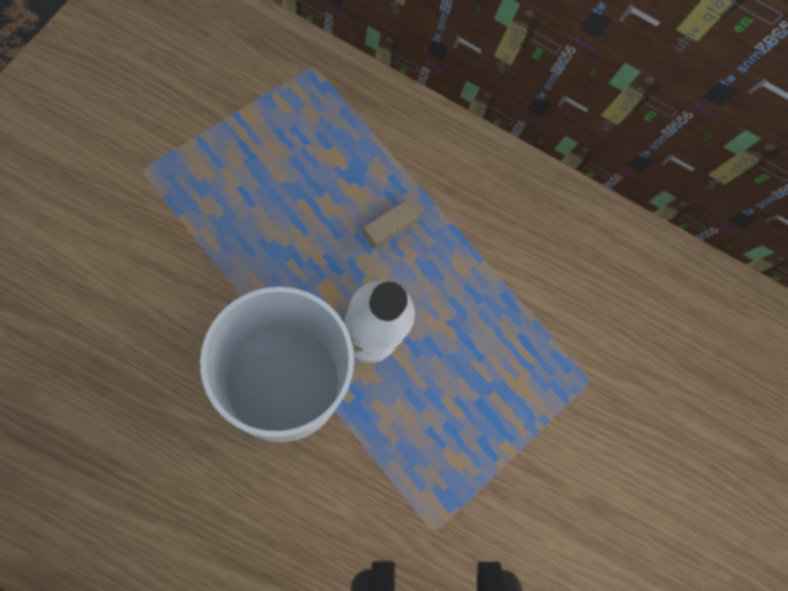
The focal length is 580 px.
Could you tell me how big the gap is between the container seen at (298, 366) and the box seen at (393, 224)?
11.1 centimetres
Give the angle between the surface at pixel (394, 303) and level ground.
0 deg
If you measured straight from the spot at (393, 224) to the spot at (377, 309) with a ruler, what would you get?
17.7 centimetres
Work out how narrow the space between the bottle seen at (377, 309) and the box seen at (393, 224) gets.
6.4 centimetres
